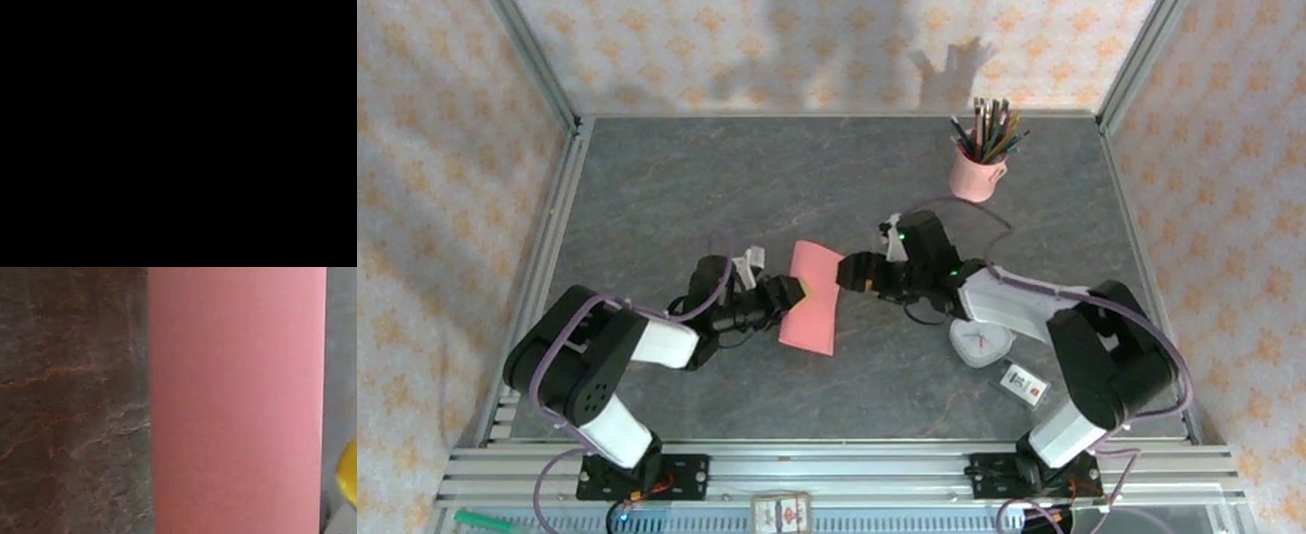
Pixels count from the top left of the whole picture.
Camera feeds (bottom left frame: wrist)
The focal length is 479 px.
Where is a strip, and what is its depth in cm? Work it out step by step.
Location: (236, 369)
Edge pixels: (152, 417), (321, 417)
Size in pixels = 321 − 152 = 169 px
Physical size ≈ 2.3 cm
Depth = focal length × physical size ÷ size in pixels = 479 × 2.3 ÷ 169 = 6.5 cm
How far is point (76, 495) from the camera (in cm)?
13.0
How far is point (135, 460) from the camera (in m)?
0.152
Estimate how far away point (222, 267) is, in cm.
6.0
